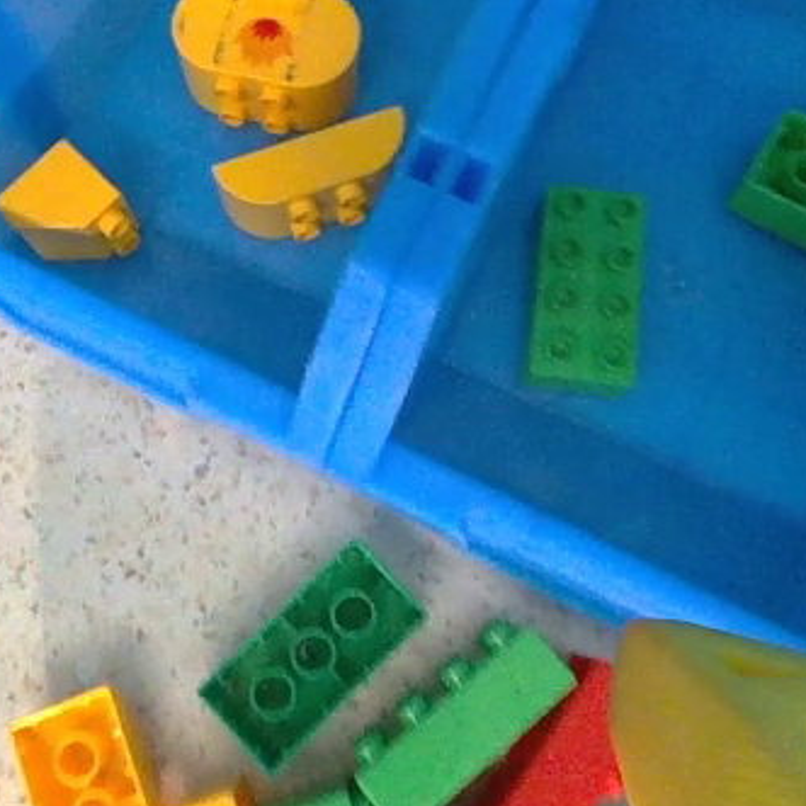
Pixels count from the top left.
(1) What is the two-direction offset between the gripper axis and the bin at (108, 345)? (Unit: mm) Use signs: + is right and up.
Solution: -52, -56
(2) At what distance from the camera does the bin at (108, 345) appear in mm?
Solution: 273
